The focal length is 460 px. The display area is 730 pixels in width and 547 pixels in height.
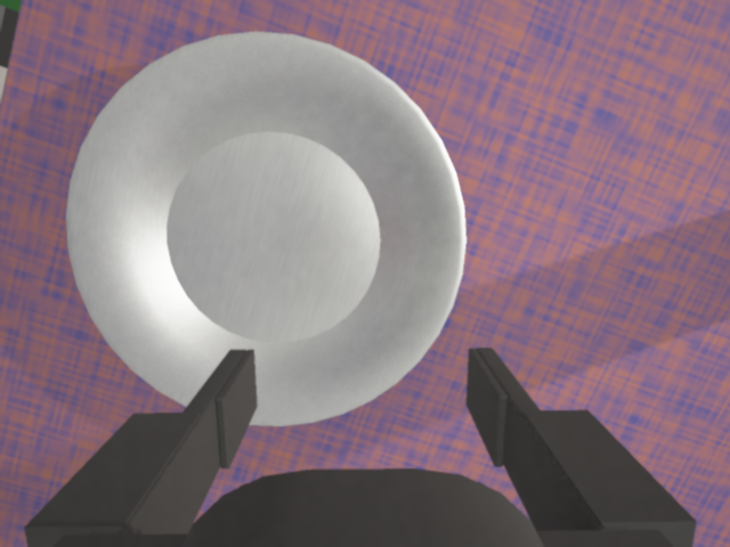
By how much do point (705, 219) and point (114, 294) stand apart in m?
0.327

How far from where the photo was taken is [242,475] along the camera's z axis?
0.923 ft

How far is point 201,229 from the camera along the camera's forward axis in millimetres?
246

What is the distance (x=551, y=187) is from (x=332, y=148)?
0.122 meters

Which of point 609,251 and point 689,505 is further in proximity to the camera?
point 689,505

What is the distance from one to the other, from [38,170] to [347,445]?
230 mm

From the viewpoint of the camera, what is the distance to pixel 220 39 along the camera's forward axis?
0.214 meters

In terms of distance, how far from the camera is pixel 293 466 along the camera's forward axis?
0.923 ft

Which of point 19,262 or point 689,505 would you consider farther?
point 689,505

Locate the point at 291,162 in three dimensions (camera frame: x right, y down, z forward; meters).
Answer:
(-0.039, -0.059, 0.241)

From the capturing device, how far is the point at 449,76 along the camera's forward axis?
238mm

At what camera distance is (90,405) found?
10.58 inches

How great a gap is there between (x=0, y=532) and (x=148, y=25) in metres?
0.314

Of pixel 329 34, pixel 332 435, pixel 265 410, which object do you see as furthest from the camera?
pixel 332 435

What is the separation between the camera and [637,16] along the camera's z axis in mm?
236

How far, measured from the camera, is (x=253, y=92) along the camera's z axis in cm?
22.6

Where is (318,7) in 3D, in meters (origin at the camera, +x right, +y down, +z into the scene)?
(-0.023, -0.134, 0.230)
